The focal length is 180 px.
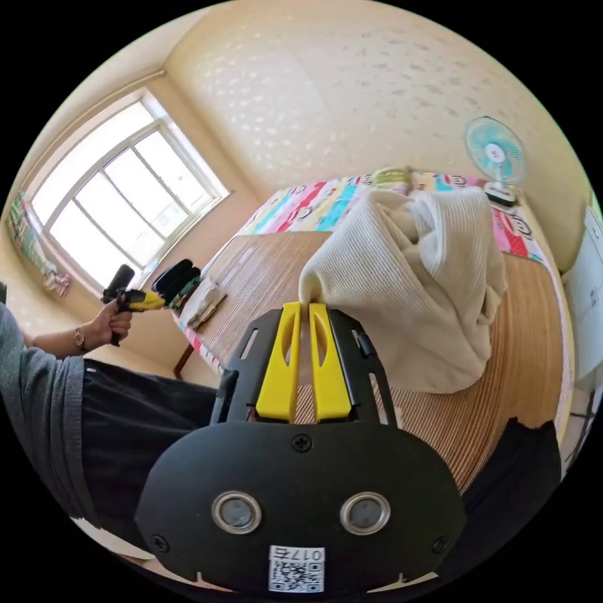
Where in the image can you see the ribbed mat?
(264, 276)

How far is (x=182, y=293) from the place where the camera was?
3.414 feet

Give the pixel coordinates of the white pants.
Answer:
[408, 289]
